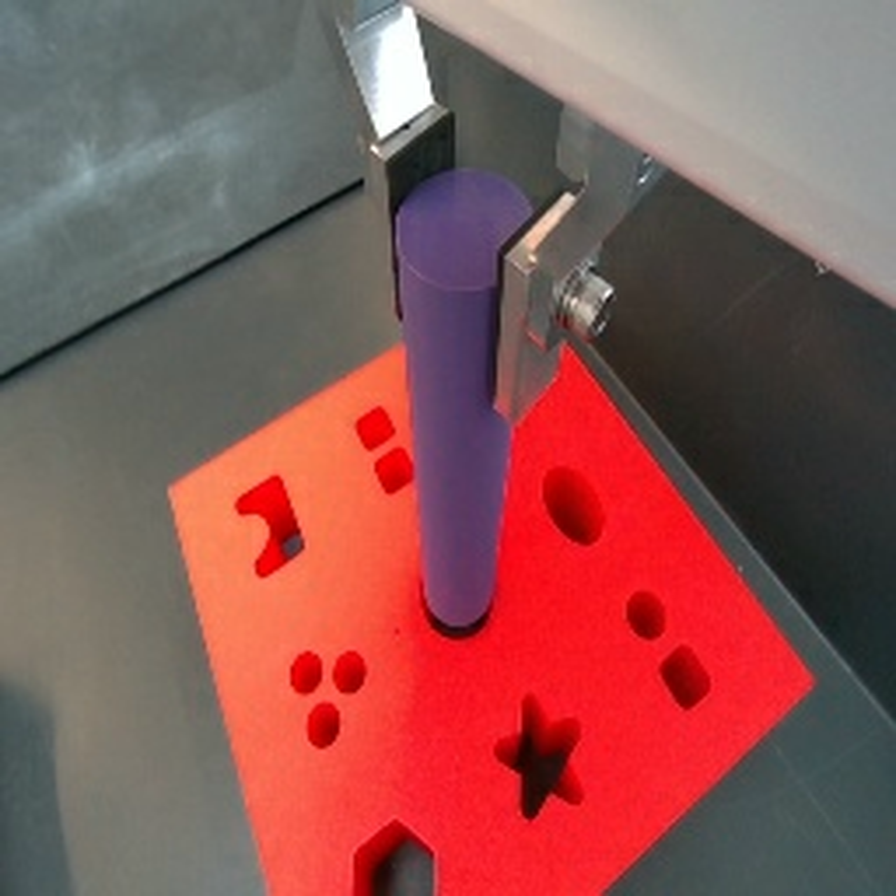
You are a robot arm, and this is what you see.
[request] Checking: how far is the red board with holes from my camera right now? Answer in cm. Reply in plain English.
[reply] The depth of the red board with holes is 24.1 cm.
